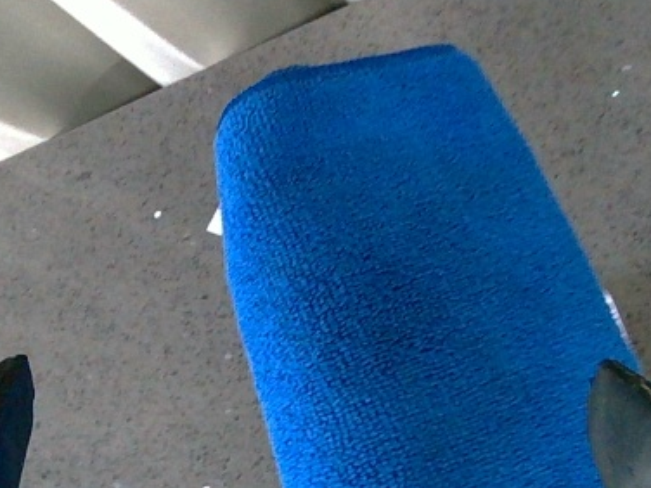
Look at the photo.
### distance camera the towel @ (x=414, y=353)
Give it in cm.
around 19.6 cm

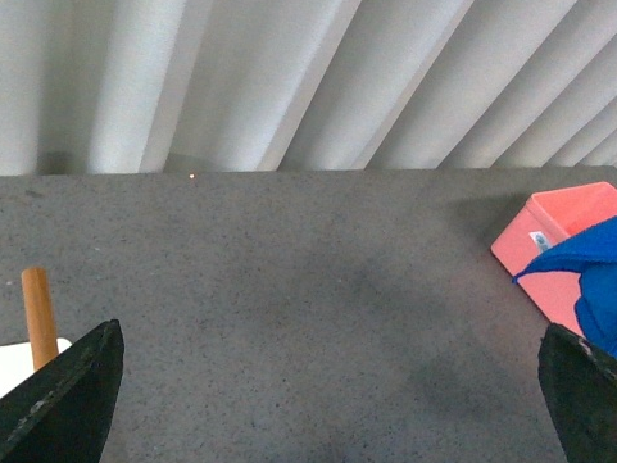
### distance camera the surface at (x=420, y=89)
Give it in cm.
around 72.2 cm

